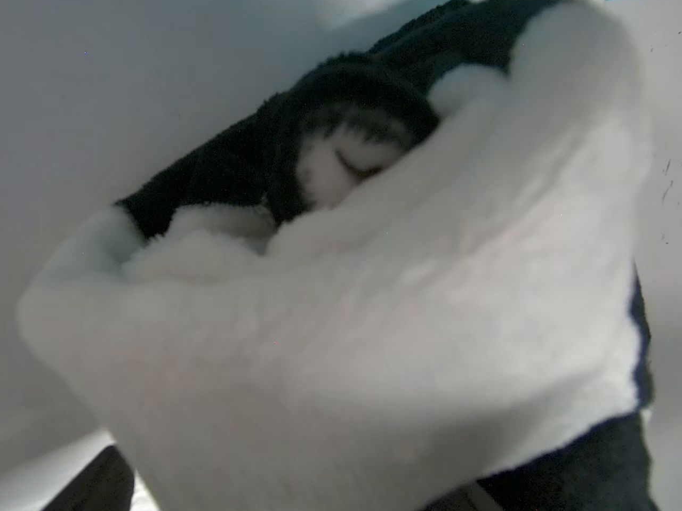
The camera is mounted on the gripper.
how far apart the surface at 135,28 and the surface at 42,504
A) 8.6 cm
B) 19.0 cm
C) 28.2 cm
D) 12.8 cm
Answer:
D) 12.8 cm
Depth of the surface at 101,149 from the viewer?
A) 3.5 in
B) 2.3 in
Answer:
A) 3.5 in
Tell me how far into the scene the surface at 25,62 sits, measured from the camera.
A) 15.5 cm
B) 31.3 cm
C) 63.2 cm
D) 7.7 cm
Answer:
D) 7.7 cm
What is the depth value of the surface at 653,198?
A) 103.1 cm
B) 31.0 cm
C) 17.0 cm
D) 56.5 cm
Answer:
B) 31.0 cm
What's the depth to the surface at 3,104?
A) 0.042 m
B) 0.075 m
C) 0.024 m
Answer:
B) 0.075 m
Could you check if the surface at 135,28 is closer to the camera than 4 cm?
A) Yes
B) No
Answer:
B) No
